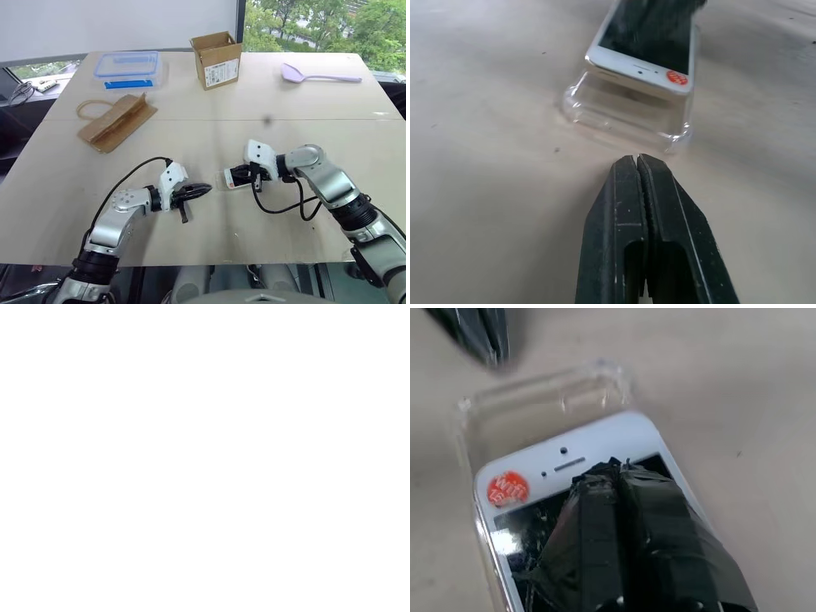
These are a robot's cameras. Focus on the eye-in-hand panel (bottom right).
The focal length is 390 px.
Operator: How far away from the viewer does the small round orange sticker seen at (507, 488) sit?
[a] 52 millimeters
[b] 114 millimeters
Robot: b
Operator: Please work out how wide the small round orange sticker seen at (507, 488) is.
Robot: 12 millimeters.
